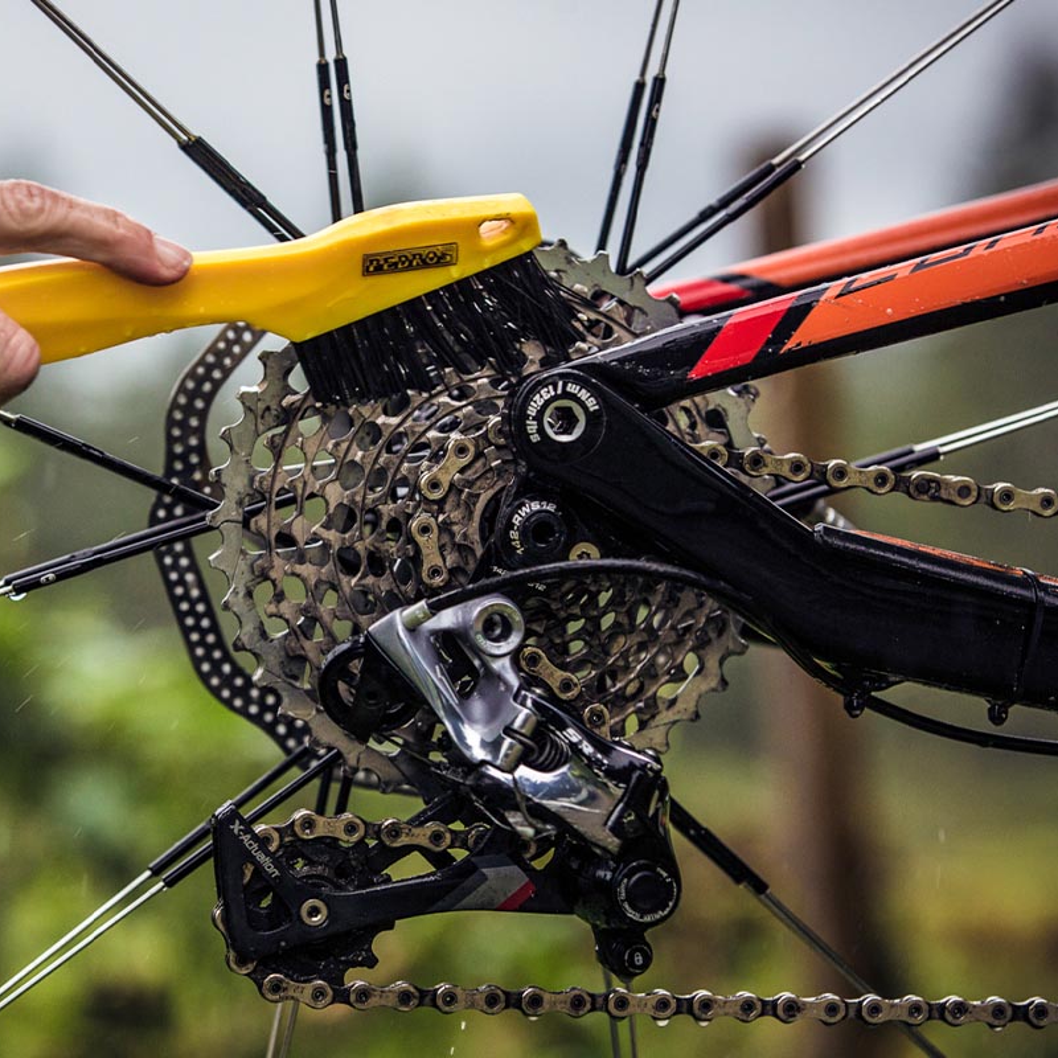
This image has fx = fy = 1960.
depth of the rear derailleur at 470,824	590 mm
